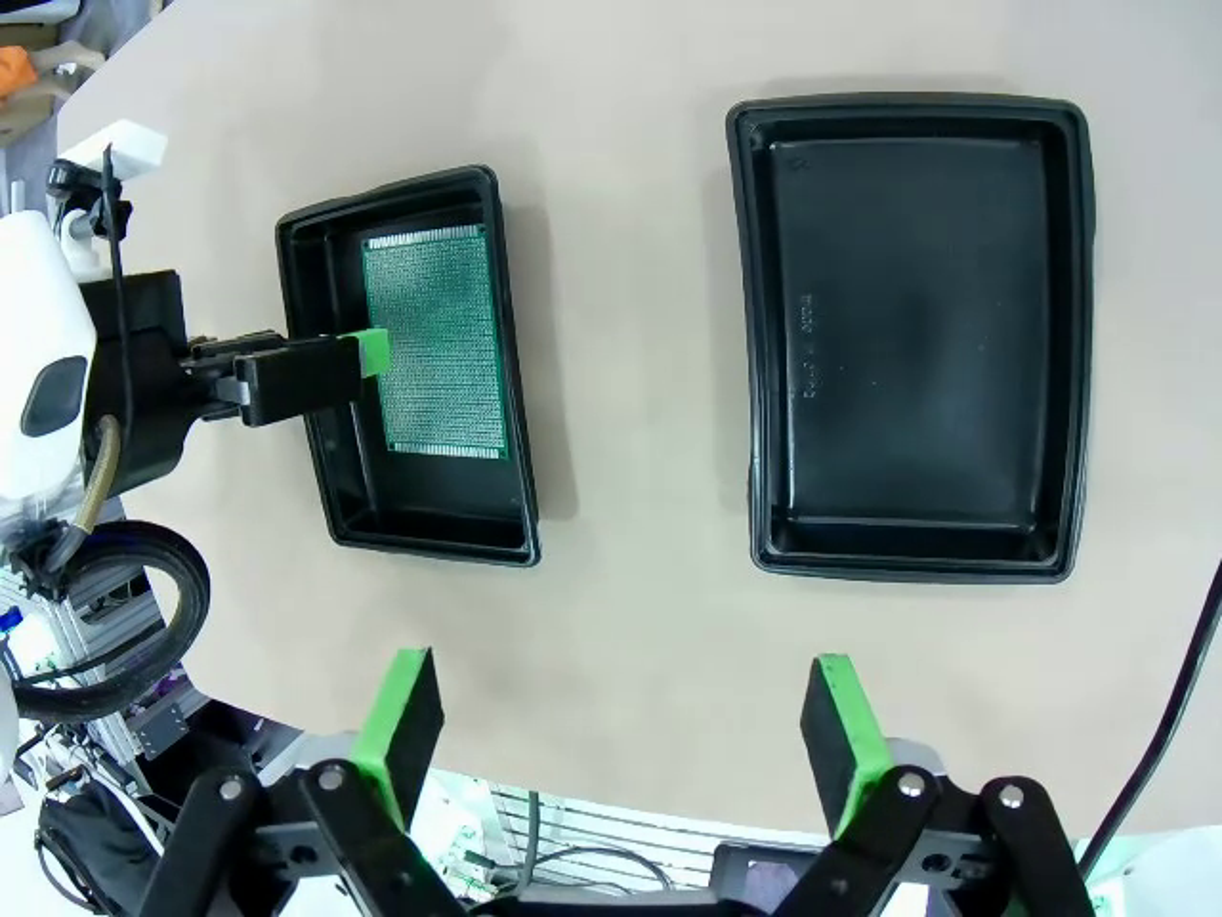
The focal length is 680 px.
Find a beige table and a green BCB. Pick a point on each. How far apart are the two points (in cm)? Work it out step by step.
Beige table: pixel (631, 287), depth ~ 29.6 cm
Green BCB: pixel (449, 335), depth ~ 33.6 cm
Offset across the image ~ 9.2 cm
Depth offset = 33.6 - 29.6 = 4.0 cm
Total distance = sqrt(offset across the image**2 + depth offset**2) = sqrt(9.2**2 + 4.0**2) = 10.0 cm
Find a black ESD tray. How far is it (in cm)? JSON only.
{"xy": [430, 522], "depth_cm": 37.2}
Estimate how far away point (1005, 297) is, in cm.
23.7
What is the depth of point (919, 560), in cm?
25.9
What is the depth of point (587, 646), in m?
0.375
